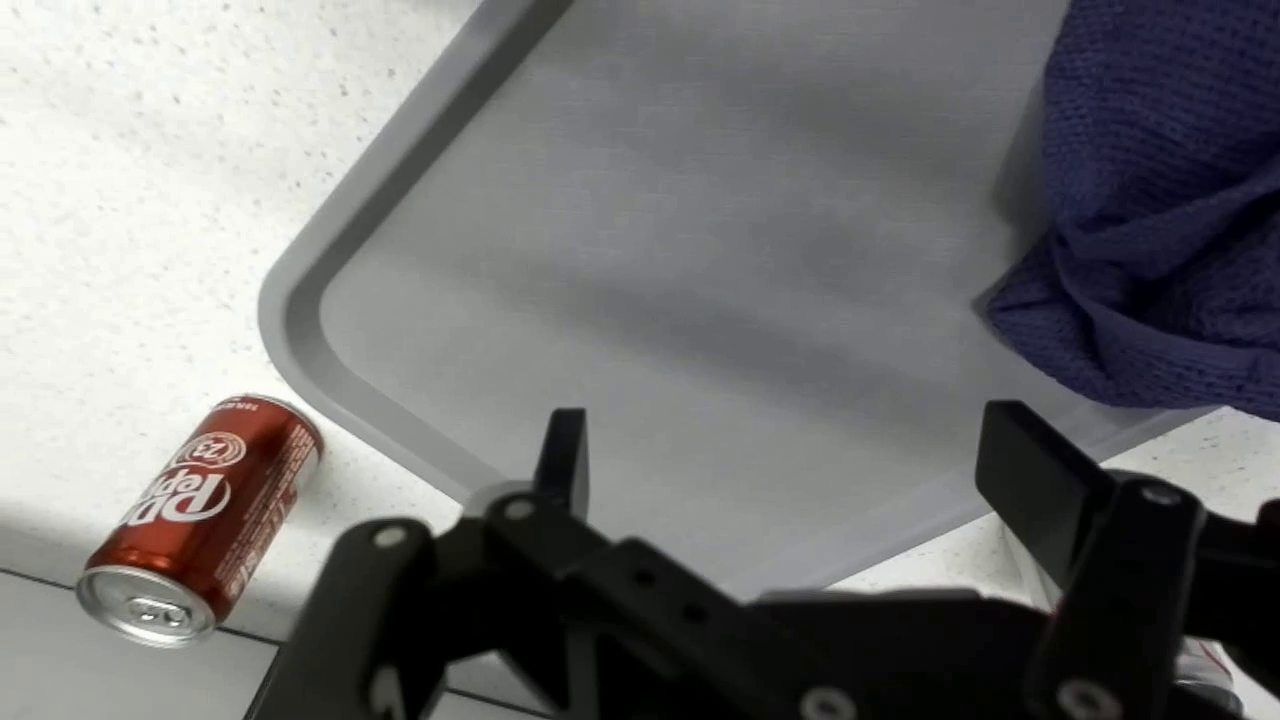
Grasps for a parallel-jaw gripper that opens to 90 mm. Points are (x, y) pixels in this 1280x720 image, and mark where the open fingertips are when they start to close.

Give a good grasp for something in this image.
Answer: [[96, 506], [273, 591]]

